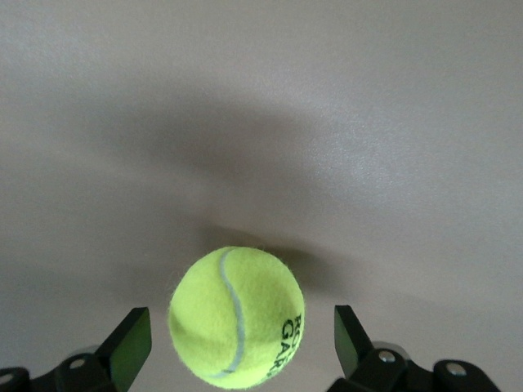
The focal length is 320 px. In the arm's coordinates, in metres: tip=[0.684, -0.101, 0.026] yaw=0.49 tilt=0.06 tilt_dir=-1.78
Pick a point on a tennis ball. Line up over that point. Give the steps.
Tennis ball: at (237, 309)
Spot straight below the gripper: (242, 312)
Offset right in the picture ~ 0.000 m
Offset up in the picture ~ 0.018 m
Picture right, in the arm's axes = (cos(yaw), sin(yaw)) = (cos(0.49), sin(0.49)) = (0.882, 0.471)
Picture up, in the arm's axes = (-sin(yaw), cos(yaw)) = (-0.471, 0.882)
Move = offset right * picture right + offset up * picture up = 0.000 * (0.882, 0.471) + 0.018 * (-0.471, 0.882) = (-0.008, 0.016) m
Goal = tip + move = (0.684, -0.101) + (-0.008, 0.016) = (0.676, -0.085) m
Length of the move = sqrt((-0.008)**2 + 0.016**2) = 0.018 m
Already lined up (within 0.02 m)? 0.018 < 0.02, so yes
